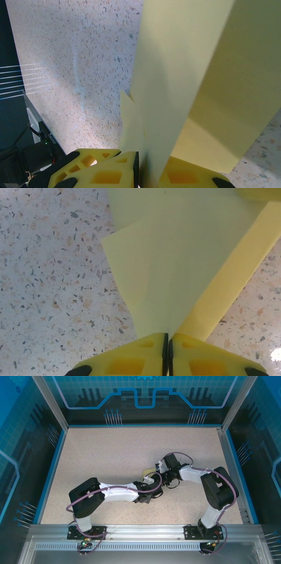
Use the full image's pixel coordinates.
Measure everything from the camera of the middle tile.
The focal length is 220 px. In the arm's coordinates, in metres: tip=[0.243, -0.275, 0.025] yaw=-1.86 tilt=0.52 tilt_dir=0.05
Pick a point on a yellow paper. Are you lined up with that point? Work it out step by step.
Yellow paper: pixel (165, 275)
Spot straight below the gripper: (174, 332)
Error right in the image: about -0.005 m
Error up in the image: about 0.030 m
Image right, in the arm's axes = (cos(yaw), sin(yaw)) = (cos(-1.86), sin(-1.86)) = (-0.285, -0.958)
Image up, in the arm's axes = (-sin(yaw), cos(yaw)) = (0.958, -0.285)
Move = error right * image right + error up * image up = -0.005 * (-0.285, -0.958) + 0.030 * (0.958, -0.285) = (0.030, -0.004) m
Target = tip + move = (0.243, -0.275) + (0.030, -0.004) = (0.273, -0.279) m
Length of the move = sqrt(0.030^2 + (-0.004)^2) = 0.030 m
Lined up (within 0.02 m)? 0.030 >= 0.02, so no
